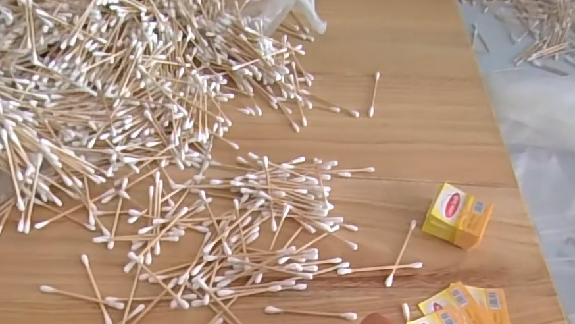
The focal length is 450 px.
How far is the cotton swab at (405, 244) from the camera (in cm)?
39.2
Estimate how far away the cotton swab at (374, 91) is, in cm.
51.2
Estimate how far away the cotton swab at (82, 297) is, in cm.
35.9
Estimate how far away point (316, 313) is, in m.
0.355
